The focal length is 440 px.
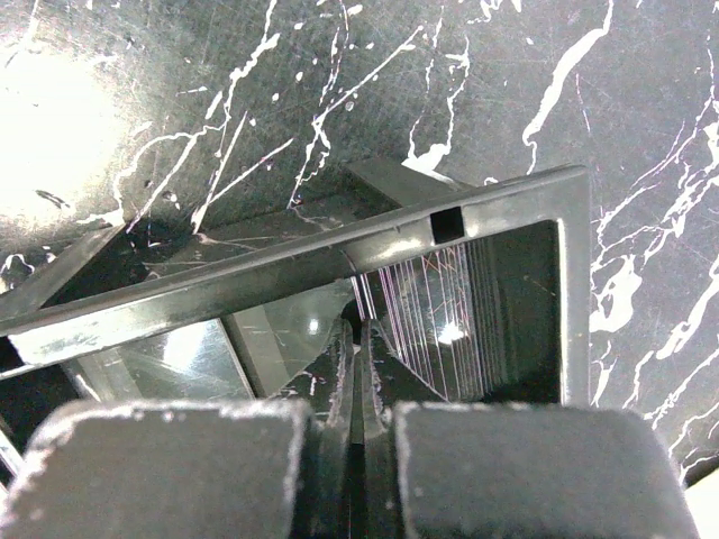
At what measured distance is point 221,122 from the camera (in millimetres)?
146

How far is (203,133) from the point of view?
0.478 ft

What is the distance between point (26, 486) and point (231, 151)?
13.4 cm

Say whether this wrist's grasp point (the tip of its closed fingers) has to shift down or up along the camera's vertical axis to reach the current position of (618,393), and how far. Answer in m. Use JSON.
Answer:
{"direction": "down", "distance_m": 0.046}

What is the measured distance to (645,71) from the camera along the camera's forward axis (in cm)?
17.4

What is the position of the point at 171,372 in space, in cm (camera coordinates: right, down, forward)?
(-7.5, 3.8, 17.0)

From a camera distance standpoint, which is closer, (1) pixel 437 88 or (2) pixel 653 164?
(1) pixel 437 88

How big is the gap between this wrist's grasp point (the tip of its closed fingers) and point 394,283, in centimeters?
3.2

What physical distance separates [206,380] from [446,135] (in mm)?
134

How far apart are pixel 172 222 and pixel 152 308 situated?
81 mm

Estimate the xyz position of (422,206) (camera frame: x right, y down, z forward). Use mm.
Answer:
(12, -14, 91)

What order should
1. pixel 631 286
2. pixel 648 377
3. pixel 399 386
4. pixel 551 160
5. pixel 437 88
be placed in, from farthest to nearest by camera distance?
1. pixel 648 377
2. pixel 631 286
3. pixel 551 160
4. pixel 437 88
5. pixel 399 386

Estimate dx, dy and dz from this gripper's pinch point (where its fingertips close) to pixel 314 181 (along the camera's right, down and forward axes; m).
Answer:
(-0.016, -0.053, 0.011)

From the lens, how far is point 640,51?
171mm

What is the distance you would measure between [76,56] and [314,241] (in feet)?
0.348

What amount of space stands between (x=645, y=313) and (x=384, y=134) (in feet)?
0.542

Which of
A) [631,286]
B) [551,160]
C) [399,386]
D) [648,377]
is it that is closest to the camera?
[399,386]

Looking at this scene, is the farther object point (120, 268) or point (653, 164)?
point (653, 164)

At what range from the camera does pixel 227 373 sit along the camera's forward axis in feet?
0.580

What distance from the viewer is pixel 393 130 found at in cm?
16.0

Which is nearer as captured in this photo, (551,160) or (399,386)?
(399,386)

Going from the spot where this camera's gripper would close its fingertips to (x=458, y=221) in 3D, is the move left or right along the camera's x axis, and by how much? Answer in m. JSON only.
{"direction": "right", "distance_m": 0.022}

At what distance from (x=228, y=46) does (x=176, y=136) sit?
3.3cm

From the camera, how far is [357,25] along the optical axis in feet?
0.475

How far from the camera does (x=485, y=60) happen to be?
0.158 m

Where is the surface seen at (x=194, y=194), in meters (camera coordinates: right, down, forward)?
(-0.059, -0.028, 0.152)

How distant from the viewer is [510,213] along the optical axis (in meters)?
0.094
